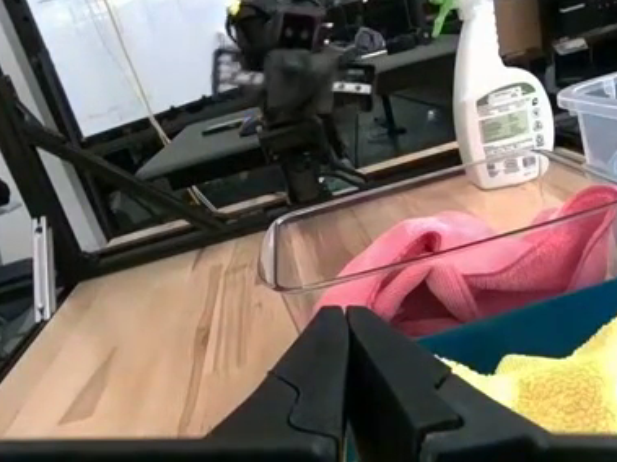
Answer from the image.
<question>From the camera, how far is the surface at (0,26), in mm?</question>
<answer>2786 mm</answer>
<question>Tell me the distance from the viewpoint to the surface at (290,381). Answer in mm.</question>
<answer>73 mm</answer>
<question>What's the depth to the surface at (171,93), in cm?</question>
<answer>299.0 cm</answer>
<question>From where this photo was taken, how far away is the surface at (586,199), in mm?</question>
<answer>337 mm</answer>
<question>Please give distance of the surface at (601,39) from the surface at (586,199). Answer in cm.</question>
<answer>230.6 cm</answer>
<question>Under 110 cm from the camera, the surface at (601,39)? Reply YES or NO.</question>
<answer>NO</answer>
